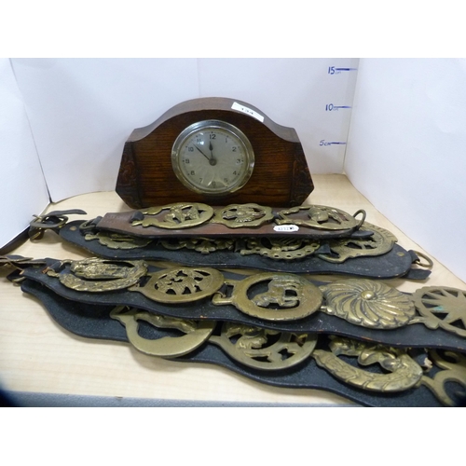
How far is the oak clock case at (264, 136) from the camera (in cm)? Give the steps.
Edges: (115, 187), (313, 185)
True size ≈ 22.4 cm
Size in the image = √((313 − 115)² + (187 − 185)²) = 198 px
Focal length ≈ 410 px
Depth = focal length × true size / size in the image = 410 × 22.4 / 198 = 46.4 cm
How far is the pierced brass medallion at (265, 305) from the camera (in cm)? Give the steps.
Edges: (213, 295), (322, 302)
True size ≈ 8.7 cm
Size in the image = √((322 − 213)² + (302 − 295)²) = 109 px
Depth = focal length × true size / size in the image = 410 × 8.7 / 109 = 32.7 cm
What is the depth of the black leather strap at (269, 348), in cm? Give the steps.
Edges: (51, 318), (465, 389)
True size ≈ 32.0 cm
Size in the image = √((465 − 51)² + (389 − 318)²) = 420 px
Depth = focal length × true size / size in the image = 410 × 32.0 / 420 = 31.2 cm
